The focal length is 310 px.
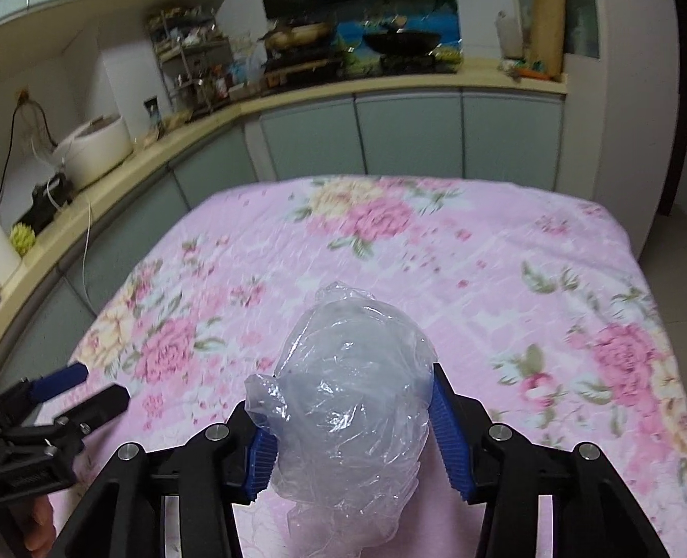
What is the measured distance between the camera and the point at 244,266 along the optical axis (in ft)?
1.13

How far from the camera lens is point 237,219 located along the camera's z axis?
0.42 m

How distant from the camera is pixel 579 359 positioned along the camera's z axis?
0.18m

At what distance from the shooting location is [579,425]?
5.72 inches

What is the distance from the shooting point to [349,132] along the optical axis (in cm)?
103.0

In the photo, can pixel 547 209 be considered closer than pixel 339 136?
Yes

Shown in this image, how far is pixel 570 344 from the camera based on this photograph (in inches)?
7.48

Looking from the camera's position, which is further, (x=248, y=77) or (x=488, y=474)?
(x=248, y=77)

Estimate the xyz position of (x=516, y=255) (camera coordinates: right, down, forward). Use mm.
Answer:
(168, -25, 273)

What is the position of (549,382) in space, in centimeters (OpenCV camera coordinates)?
(14.3, 7.0, 17.5)

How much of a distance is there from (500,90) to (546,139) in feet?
0.81

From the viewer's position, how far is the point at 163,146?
0.75 metres

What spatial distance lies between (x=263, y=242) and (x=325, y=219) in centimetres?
8.0

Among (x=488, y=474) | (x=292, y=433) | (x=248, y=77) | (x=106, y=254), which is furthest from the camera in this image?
(x=248, y=77)

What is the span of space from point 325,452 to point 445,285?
0.20 m

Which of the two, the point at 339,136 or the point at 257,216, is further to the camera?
the point at 339,136

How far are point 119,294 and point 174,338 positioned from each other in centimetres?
16.9

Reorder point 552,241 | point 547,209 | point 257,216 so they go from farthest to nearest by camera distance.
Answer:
point 257,216 > point 547,209 > point 552,241

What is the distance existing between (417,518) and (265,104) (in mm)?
1205

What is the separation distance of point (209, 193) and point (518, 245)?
2.986ft

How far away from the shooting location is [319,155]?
43.85 inches

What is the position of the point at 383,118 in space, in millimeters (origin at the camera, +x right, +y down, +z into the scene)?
(129, -553, 975)

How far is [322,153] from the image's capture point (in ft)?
3.62
